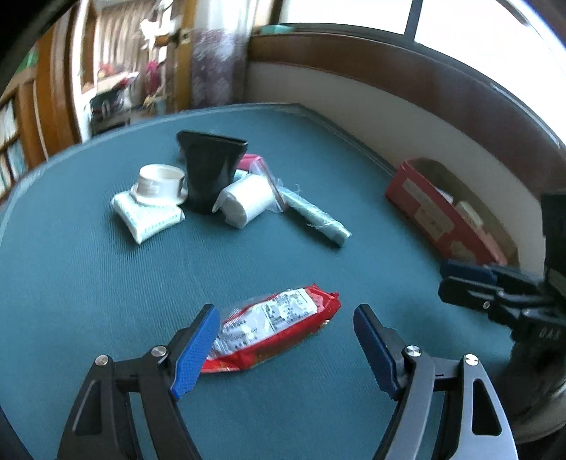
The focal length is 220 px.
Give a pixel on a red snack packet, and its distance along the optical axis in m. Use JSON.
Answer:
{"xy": [272, 327], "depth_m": 0.123}

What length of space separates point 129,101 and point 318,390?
3605 mm

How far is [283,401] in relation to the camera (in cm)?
11.7

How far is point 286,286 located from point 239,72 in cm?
78.6

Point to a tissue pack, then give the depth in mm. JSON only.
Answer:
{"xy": [146, 217], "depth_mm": 173}

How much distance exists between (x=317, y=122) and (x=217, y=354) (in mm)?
502

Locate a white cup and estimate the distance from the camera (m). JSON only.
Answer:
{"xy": [157, 181], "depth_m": 0.185}

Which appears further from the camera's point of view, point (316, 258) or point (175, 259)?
point (316, 258)

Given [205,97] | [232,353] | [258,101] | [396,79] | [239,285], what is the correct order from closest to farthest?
1. [232,353]
2. [239,285]
3. [396,79]
4. [205,97]
5. [258,101]

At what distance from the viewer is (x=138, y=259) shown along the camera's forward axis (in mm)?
162

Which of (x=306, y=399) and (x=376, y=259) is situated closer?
(x=306, y=399)

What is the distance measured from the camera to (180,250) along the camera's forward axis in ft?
0.582

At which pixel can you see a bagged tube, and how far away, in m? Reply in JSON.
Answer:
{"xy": [314, 216], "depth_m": 0.216}

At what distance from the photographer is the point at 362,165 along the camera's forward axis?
1.134 feet

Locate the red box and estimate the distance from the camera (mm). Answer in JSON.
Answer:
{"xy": [431, 216], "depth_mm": 238}

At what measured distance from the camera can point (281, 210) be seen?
230 mm

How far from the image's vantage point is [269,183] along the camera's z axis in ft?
0.715

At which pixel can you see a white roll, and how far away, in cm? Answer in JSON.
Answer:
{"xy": [246, 205], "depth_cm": 18.9}

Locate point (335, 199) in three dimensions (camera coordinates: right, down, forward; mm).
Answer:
(61, -61, 262)

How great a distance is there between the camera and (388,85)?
0.321 meters

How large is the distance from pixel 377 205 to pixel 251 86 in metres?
0.711

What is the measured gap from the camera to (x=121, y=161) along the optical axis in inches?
9.78

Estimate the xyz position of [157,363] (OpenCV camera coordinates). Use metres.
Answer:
(-0.047, 0.042, 0.060)
